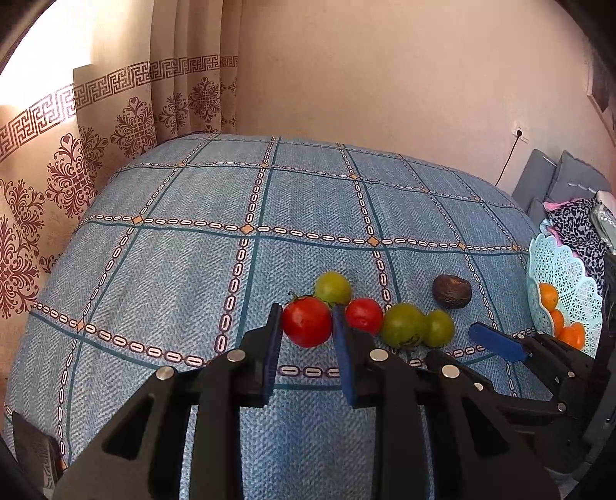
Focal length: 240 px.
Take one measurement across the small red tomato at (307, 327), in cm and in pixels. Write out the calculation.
Actual size ≈ 2.7 cm
Endpoints: (304, 296), (309, 347)
Apparent size = √((309 - 304)² + (347 - 296)²) = 51 px
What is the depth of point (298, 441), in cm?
10.9
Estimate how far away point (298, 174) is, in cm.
30.9
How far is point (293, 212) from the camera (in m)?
0.250
